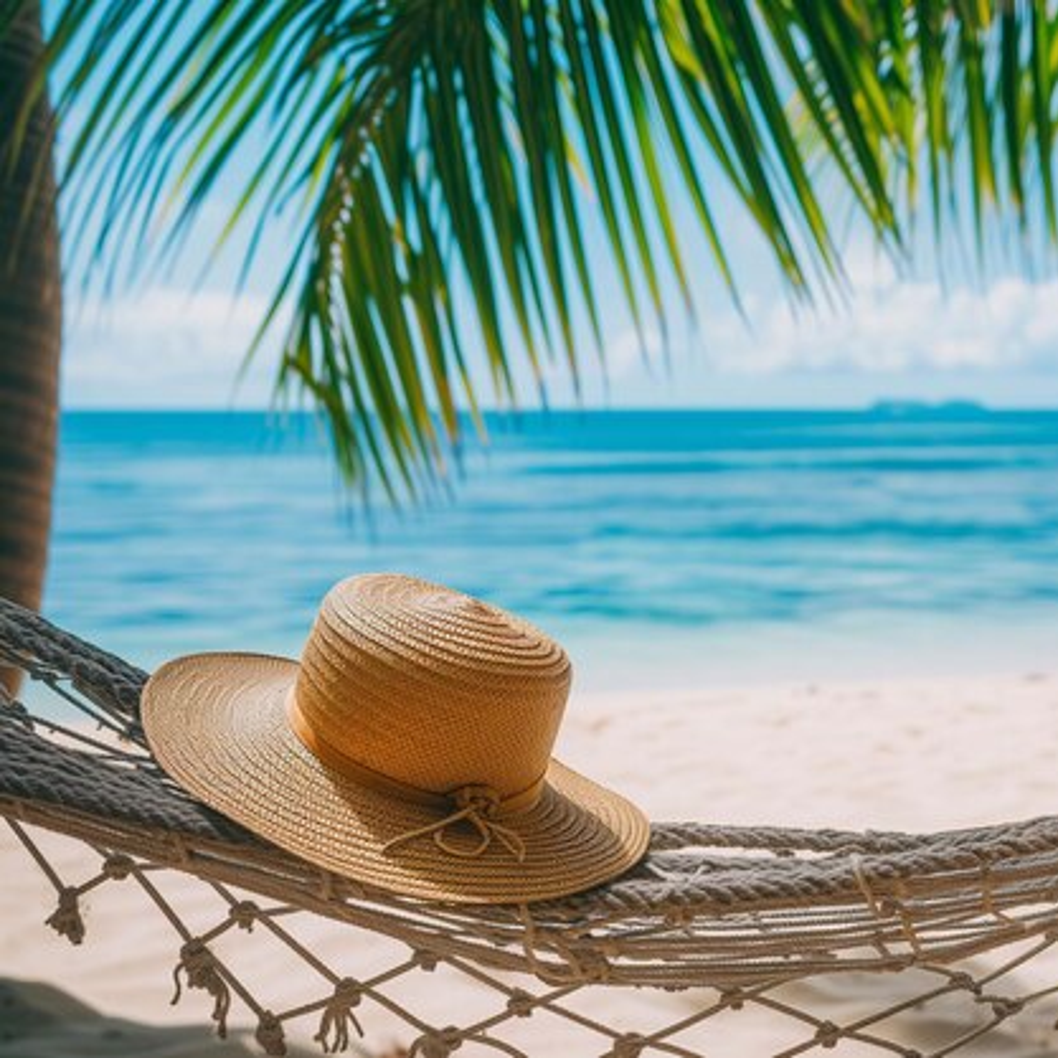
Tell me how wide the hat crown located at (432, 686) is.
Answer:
0.18 meters
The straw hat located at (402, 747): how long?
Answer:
0.35 meters
